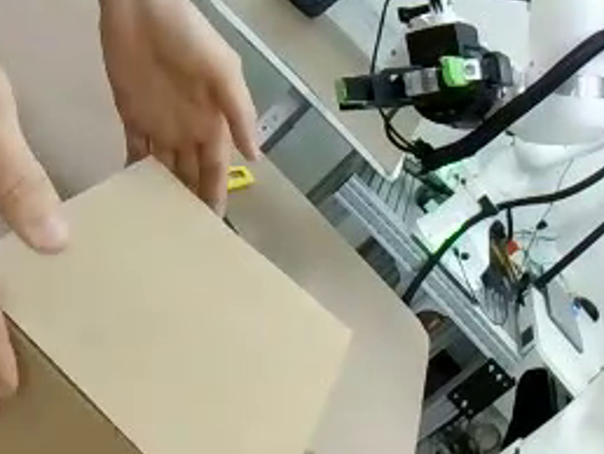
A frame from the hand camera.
Which of the spot at (354, 125) or the spot at (66, 370) is the shorter distance from the camera? Reply in plain English. Of the spot at (354, 125) and the spot at (66, 370), nearest the camera position is the spot at (66, 370).
How far is the spot at (83, 303) from me, looking through this camera (centimetres)? Reply in plain English. From where the picture was taken, the spot at (83, 303) is about 38.1 cm away.
What is the distance between the camera and the spot at (66, 422) (centimetres)? Reply in plain English. The distance from the camera to the spot at (66, 422) is 34.2 cm.
How far off is the spot at (230, 218) from the spot at (66, 370) (centimetres)? Reply in plain English. Measured in 3D, the distance from the spot at (66, 370) to the spot at (230, 218) is 47.8 cm.
